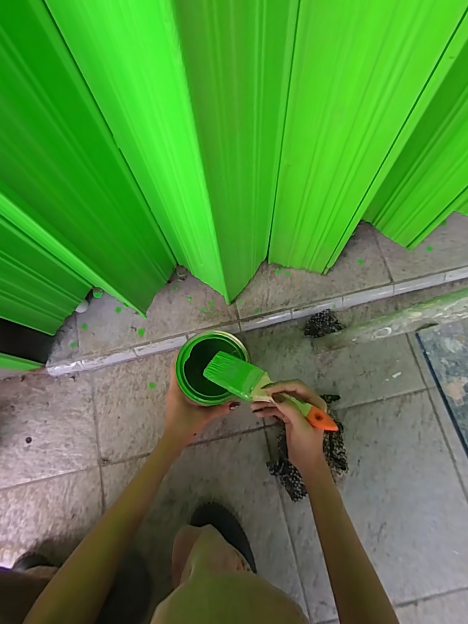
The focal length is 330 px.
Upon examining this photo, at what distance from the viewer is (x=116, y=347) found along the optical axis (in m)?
0.595

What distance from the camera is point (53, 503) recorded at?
0.554 meters

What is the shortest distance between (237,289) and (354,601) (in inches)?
17.58

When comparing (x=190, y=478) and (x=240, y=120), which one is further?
(x=190, y=478)

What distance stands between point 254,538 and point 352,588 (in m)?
0.208

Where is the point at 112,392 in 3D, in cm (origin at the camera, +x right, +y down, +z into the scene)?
(-22.4, 14.8, 60.2)

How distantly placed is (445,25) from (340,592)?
52.7cm

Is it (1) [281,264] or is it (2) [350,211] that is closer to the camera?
(2) [350,211]

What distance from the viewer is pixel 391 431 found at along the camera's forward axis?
564 mm

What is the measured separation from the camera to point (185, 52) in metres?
0.179

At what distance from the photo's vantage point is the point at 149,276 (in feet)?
1.690

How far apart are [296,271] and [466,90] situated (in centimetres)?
34.6

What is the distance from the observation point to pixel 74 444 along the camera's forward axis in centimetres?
57.7

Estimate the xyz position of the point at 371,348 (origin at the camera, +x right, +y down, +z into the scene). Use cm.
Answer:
(25.4, 6.7, 60.4)

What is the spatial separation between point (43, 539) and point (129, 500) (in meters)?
0.261

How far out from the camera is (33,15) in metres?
0.204

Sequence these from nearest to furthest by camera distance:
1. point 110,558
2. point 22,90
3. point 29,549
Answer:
point 22,90 < point 110,558 < point 29,549

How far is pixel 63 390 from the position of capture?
607mm

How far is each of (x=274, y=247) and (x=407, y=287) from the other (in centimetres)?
26.5

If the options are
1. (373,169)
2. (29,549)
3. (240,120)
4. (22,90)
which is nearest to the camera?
(22,90)

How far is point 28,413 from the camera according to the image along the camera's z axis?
0.597 metres

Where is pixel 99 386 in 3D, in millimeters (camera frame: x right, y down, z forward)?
(-249, 138, 605)

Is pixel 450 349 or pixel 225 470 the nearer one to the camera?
pixel 450 349
